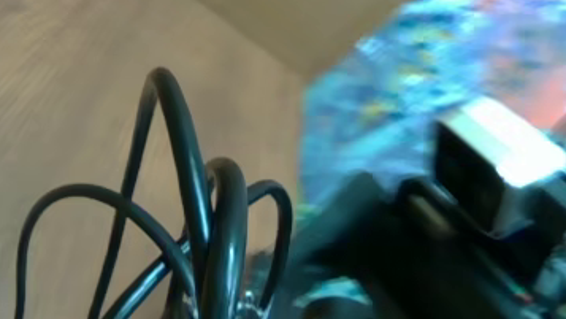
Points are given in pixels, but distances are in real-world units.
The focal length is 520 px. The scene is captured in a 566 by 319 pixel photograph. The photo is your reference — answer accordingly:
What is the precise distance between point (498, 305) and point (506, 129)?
69 millimetres

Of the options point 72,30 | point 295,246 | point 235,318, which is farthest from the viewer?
point 72,30

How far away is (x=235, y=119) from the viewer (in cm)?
71.8

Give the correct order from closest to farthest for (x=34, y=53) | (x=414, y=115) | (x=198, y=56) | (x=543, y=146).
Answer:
(x=543, y=146) → (x=34, y=53) → (x=198, y=56) → (x=414, y=115)

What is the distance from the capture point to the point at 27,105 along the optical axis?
49.8cm

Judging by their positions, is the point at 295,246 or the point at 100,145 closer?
the point at 295,246

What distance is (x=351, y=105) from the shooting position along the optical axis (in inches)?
37.78

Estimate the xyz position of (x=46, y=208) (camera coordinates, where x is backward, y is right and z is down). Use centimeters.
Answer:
(-44.3, -21.3, 4.4)

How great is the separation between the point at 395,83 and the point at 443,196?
70.4cm

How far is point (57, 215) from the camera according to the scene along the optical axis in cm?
46.1

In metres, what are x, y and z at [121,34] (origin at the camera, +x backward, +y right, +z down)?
(-0.650, -0.212, -0.164)

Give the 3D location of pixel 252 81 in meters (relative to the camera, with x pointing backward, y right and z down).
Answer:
(-0.797, -0.049, -0.121)

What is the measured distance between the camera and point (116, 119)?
56.9 cm

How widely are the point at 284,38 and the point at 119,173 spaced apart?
42.3 cm

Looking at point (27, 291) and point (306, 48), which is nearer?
point (27, 291)

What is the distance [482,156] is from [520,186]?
0.65 inches

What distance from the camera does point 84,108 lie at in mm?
546

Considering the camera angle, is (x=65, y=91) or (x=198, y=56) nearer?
(x=65, y=91)

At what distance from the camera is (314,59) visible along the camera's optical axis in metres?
0.878

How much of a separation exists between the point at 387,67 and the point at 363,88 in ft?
0.191

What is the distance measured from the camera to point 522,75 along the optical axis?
87.3cm

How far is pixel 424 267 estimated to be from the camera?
0.242m

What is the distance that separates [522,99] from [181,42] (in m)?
0.573
